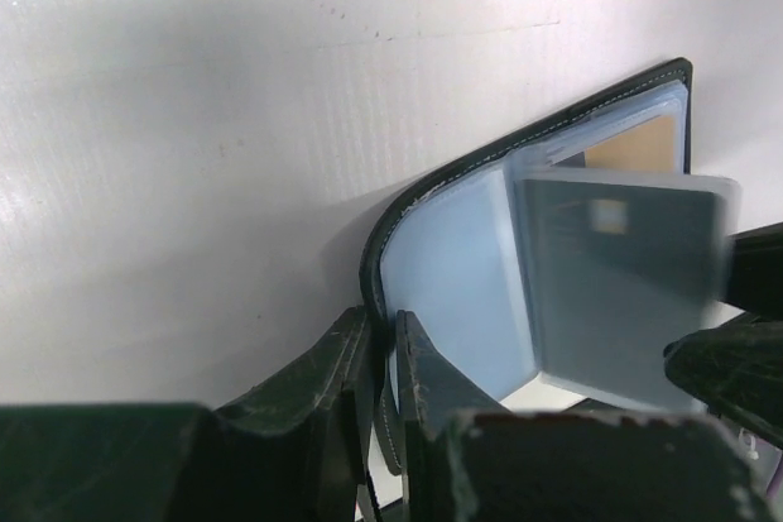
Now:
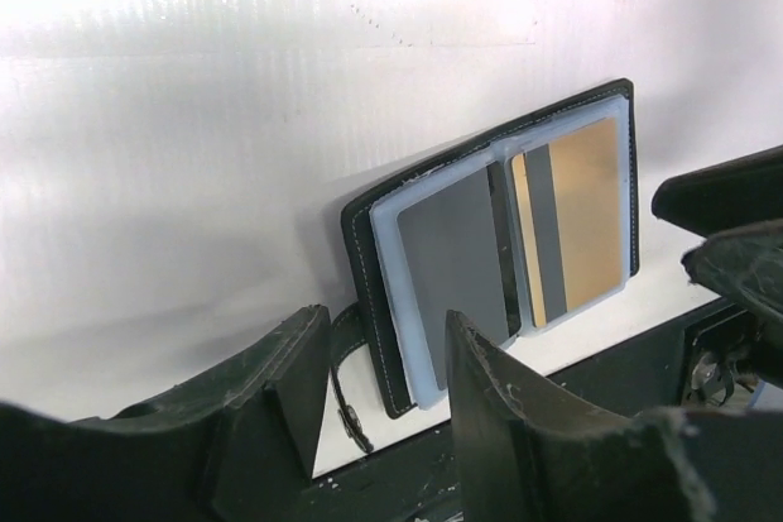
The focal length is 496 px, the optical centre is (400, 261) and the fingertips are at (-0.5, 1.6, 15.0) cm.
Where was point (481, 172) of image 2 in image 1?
[496, 192]
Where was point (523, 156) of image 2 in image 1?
[550, 169]
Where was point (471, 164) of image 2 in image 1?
[480, 181]
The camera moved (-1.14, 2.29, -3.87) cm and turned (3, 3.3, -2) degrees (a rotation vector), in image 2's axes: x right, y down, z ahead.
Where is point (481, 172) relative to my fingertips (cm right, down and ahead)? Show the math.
Match in image 1: (496, 192)
Lens distortion: small
With the camera's turn undone = (496, 192) rotated by (-3, -3.3, 2) degrees = (468, 222)
Parallax in y = 222 − 172 = 50 px
Pixels from centre = 222 − 261 = -39 px
Depth = (focal length × move down − pixels from centre × move ahead) / parallax = (496 × 2.29 − (-39) × (-3.87)) / 50 = (1135.84 − 150.93) / 50 = 984.91 / 50 = 19.7 cm
Right of the camera = (x − centre x) × depth / focal length = (481 − 400) × 19.7 / 496 = 3.2 cm
Down from the camera = (y − centre y) × depth / focal length = (172 − 261) × 19.7 / 496 = -3.5 cm
From the fingertips = (right, down, depth) − fingertips = (3.2, -3.5, 19.7) − (-0.5, 1.6, 15.0) = (3.7, -5.1, 4.7) cm
Between the fingers? no
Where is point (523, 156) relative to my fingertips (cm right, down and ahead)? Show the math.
Match in image 1: (550, 169)
Lens distortion: small
With the camera's turn undone = (550, 169) rotated by (-3, -3.3, 2) degrees = (521, 202)
Parallax in y = 202 − 156 = 46 px
Pixels from centre = 202 − 261 = -59 px
Depth = (focal length × move down − pixels from centre × move ahead) / parallax = (496 × 2.29 − (-59) × (-3.87)) / 46 = (1135.84 − 228.33) / 46 = 907.51 / 46 = 19.7 cm
Right of the camera = (x − centre x) × depth / focal length = (523 − 400) × 19.7 / 496 = 4.9 cm
Down from the camera = (y − centre y) × depth / focal length = (156 − 261) × 19.7 / 496 = -4.2 cm
From the fingertips = (right, down, depth) − fingertips = (4.9, -4.2, 19.7) − (-0.5, 1.6, 15.0) = (5.4, -5.8, 4.7) cm
Between the fingers? no
